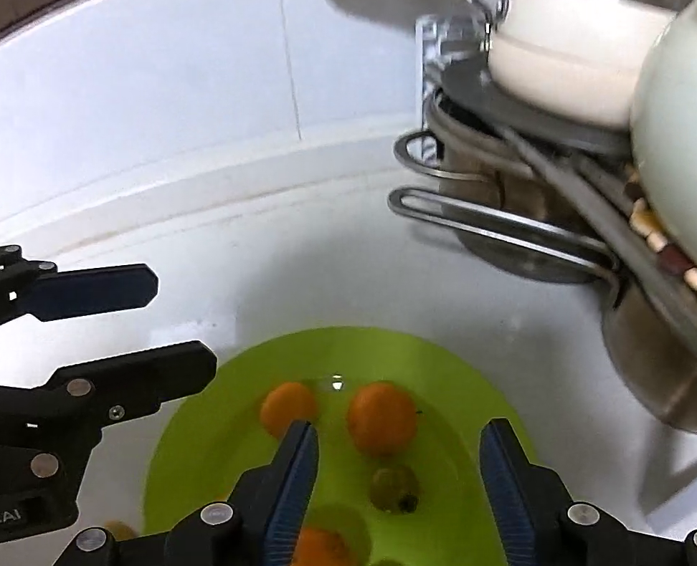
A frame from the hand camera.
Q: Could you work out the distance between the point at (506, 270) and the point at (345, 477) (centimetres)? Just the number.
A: 20.6
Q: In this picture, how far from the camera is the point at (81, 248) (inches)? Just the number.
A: 17.1
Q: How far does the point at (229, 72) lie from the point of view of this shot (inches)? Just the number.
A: 14.7
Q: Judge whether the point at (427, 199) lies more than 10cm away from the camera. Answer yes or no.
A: Yes
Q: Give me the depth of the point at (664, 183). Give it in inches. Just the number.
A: 5.7
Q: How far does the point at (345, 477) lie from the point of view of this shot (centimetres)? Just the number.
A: 23.2
